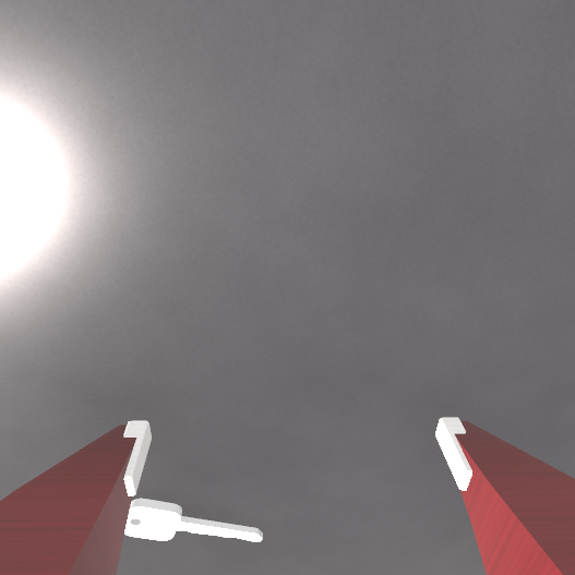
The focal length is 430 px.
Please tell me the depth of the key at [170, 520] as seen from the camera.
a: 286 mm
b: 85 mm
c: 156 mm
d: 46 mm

c: 156 mm

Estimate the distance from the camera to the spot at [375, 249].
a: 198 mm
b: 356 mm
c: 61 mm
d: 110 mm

d: 110 mm

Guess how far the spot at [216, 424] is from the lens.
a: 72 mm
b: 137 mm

b: 137 mm

